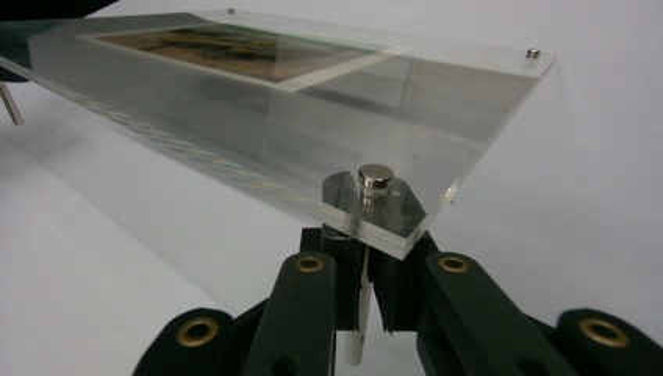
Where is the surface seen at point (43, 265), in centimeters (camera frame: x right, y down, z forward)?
(-15.7, 4.2, 18.4)

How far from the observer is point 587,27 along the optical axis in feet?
0.842

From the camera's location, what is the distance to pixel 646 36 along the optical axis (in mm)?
236

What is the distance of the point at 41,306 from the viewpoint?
0.546ft

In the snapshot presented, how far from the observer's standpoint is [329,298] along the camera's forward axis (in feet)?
0.201

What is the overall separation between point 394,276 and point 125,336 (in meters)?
0.136

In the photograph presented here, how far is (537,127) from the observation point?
0.195m

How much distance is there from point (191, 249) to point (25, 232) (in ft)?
0.374

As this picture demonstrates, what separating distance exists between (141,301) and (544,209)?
195mm

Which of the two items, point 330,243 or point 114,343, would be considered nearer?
point 330,243

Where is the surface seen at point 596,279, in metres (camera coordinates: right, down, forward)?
(0.106, 0.037, 0.134)

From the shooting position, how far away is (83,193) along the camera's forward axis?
0.219 metres

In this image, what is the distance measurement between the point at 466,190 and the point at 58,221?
237mm

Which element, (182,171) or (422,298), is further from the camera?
(182,171)

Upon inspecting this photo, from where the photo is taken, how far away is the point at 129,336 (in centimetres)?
15.0

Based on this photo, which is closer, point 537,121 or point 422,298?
point 422,298

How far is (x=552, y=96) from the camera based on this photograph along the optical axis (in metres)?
0.211

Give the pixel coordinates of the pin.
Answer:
[354, 348]
